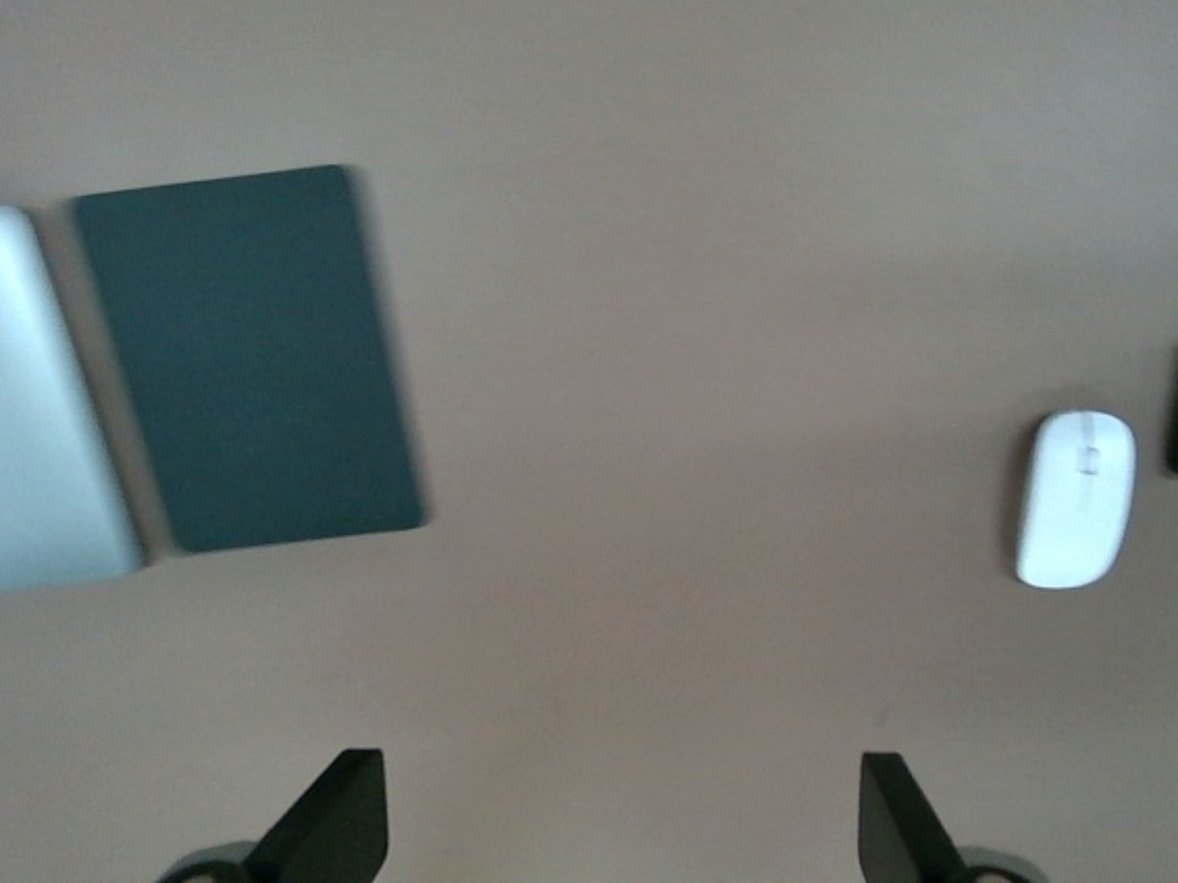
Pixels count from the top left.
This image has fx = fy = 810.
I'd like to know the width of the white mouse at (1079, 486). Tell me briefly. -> 2.4 in or so.
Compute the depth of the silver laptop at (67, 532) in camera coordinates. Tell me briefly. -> Around 18.6 in.
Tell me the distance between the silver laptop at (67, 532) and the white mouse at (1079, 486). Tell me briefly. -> The distance is about 23.5 in.
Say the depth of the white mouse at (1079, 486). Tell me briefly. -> 18.6 in from the camera.
